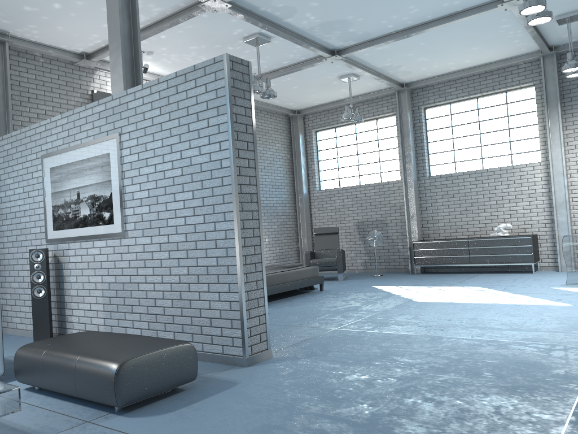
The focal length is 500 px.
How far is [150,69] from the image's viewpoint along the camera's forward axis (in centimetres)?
865

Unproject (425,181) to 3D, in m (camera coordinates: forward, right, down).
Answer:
(10.60, 2.89, -0.76)

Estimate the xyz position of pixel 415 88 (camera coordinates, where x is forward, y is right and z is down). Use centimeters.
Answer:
(1070, 270, -275)

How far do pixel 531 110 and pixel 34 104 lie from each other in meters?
8.65

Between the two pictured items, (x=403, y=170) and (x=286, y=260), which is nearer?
(x=403, y=170)

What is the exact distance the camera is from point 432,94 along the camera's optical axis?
34.4 feet

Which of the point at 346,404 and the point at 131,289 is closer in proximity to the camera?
the point at 346,404

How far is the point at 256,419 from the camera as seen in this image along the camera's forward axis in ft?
9.22

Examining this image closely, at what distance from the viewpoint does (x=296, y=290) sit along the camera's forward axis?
29.3 feet

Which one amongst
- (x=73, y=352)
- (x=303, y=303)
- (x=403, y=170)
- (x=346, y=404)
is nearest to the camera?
(x=346, y=404)

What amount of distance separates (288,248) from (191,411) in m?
9.00

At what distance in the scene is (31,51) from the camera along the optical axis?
718cm

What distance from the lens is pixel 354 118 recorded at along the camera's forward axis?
9.84m

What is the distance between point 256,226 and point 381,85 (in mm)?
7354

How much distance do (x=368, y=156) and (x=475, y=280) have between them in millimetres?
4182

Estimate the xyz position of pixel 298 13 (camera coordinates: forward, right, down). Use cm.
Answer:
(684, 13, -277)

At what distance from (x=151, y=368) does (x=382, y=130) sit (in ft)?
30.2

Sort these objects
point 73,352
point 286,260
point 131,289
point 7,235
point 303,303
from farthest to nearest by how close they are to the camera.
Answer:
point 286,260
point 303,303
point 7,235
point 131,289
point 73,352

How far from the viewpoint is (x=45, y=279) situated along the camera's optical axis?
5.31 metres

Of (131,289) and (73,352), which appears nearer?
(73,352)

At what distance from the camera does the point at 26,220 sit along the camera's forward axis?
19.7ft

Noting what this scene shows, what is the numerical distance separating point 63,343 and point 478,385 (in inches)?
113

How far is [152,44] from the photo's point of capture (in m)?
7.55
